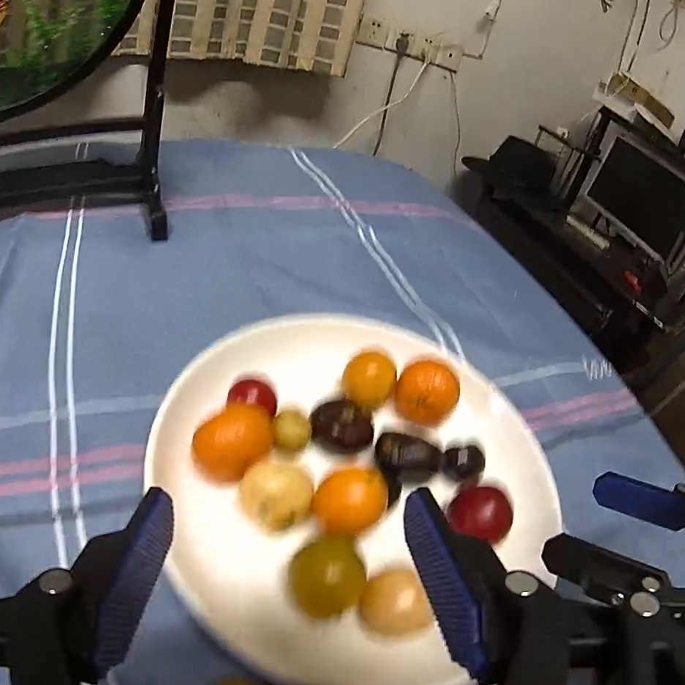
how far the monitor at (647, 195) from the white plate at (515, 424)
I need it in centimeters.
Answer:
Approx. 132.6 centimeters.
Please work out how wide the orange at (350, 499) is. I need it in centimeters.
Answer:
Approx. 3.8 centimeters.
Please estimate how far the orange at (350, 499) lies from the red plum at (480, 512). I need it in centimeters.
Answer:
Approx. 8.0 centimeters.
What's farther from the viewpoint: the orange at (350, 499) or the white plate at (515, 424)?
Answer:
The white plate.
